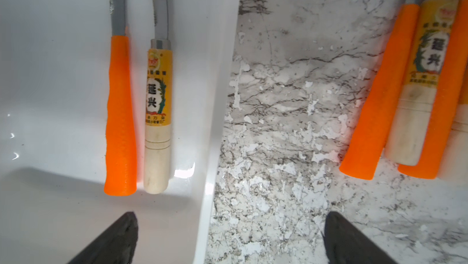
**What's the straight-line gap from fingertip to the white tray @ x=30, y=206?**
8.2 inches

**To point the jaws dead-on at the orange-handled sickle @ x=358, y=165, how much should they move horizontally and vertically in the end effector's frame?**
right: 4.7 inches, then down: 1.2 inches

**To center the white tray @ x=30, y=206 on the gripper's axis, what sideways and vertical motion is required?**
left: 7.3 inches, then down: 2.7 inches

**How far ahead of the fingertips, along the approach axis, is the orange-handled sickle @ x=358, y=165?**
3.0 inches

